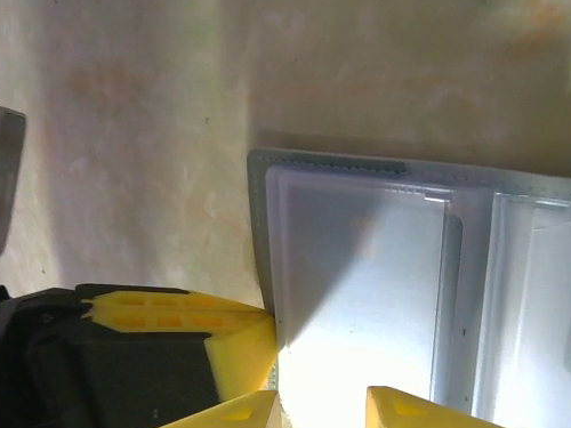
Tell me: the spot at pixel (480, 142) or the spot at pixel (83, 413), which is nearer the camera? The spot at pixel (480, 142)
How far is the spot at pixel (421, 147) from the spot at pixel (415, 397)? 6.3 cm
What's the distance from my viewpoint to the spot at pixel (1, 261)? 46.1 cm
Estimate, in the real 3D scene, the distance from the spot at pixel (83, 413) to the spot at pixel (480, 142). 12.7 cm
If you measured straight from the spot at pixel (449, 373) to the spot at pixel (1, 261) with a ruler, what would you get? 47.9 cm
